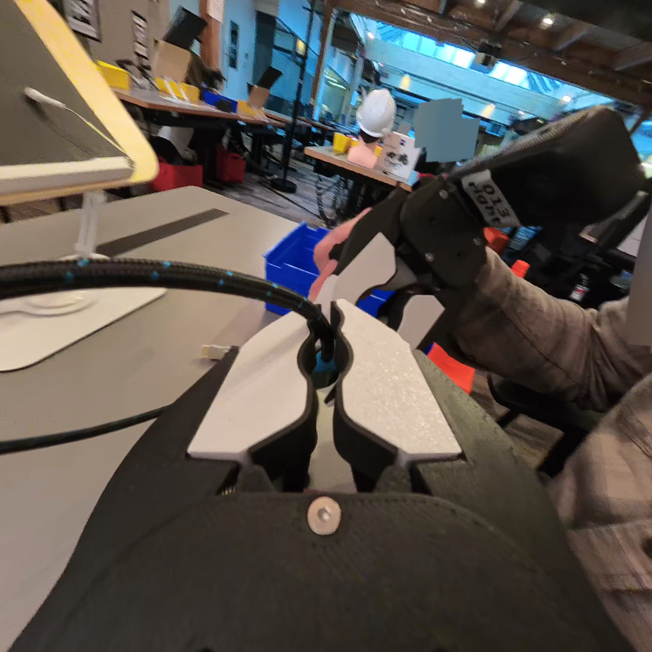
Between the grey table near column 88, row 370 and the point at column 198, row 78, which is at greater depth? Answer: the point at column 198, row 78
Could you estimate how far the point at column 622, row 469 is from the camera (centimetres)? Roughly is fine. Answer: 22 cm
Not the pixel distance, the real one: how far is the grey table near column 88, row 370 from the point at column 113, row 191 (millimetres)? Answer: 2715 mm
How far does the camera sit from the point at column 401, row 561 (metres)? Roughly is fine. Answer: 0.04 m
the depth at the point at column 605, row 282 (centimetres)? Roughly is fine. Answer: 210 cm
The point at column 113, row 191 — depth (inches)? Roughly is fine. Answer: 89 in
